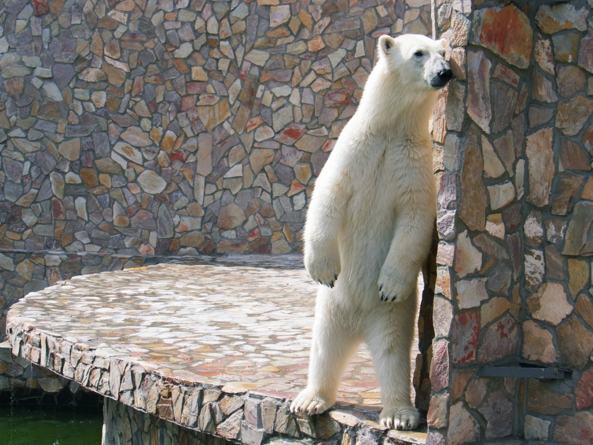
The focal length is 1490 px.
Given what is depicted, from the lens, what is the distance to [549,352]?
6026 millimetres

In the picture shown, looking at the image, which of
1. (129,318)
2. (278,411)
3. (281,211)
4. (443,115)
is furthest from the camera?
(281,211)

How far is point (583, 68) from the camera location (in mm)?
5747

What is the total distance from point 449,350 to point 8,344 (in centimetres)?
1067

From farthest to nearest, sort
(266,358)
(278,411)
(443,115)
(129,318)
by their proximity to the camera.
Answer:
(129,318)
(266,358)
(278,411)
(443,115)

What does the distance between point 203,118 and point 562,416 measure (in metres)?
13.0

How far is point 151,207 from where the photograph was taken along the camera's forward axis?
744 inches

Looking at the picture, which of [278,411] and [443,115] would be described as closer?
[443,115]

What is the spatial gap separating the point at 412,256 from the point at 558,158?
699 millimetres

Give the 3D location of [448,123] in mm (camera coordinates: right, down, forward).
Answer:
(575, -375, 5639)

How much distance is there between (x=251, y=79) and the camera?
60.0ft

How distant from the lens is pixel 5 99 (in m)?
19.1

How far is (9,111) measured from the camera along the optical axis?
19161 millimetres

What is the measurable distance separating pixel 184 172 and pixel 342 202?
41.2ft

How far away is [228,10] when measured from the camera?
60.0 ft

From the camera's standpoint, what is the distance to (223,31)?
60.1ft

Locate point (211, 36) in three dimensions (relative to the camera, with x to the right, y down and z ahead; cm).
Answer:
(-105, -229, 1839)

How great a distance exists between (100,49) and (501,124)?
1347cm

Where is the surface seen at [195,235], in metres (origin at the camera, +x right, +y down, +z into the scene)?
(-1.27, 0.16, 18.75)

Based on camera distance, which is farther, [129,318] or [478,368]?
[129,318]

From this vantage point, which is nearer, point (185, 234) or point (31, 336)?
point (31, 336)

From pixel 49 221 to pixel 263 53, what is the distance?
3.61 metres

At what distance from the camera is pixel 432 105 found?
6178mm
